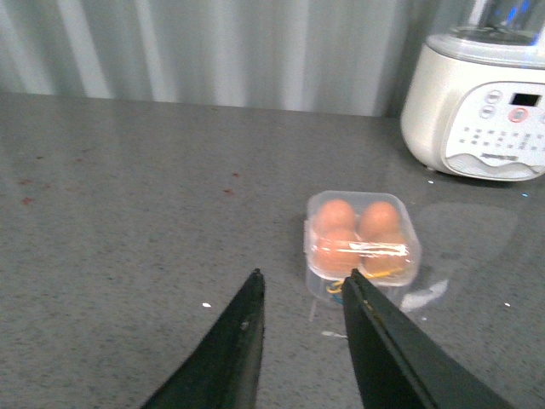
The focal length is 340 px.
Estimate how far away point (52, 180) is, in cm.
47.8
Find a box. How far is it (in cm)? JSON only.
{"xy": [360, 230], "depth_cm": 32.6}
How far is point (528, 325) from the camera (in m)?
0.303
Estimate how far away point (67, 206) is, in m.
0.428
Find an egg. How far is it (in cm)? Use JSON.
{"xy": [379, 219], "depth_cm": 33.3}
